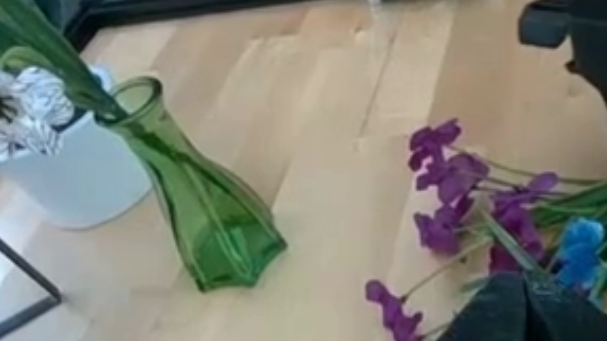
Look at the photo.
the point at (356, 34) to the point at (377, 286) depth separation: 214 mm
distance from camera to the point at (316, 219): 447 mm
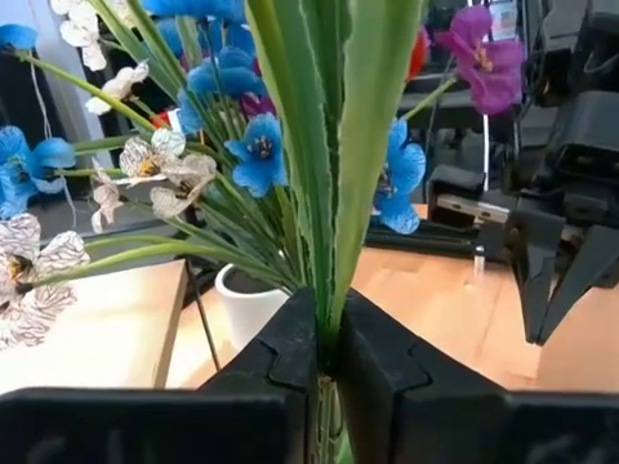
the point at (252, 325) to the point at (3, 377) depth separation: 205 mm
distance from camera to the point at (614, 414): 36 mm
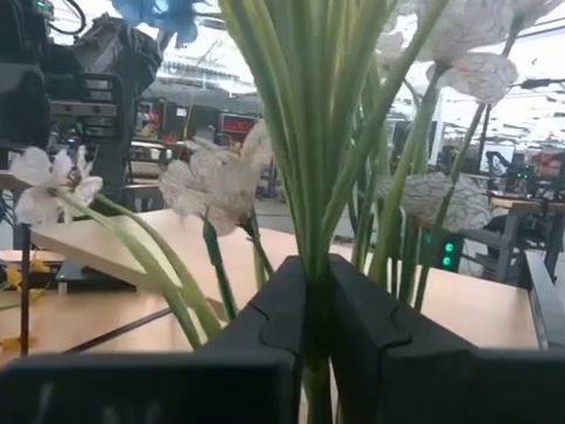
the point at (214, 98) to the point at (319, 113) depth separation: 3769 mm
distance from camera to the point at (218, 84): 3857 mm
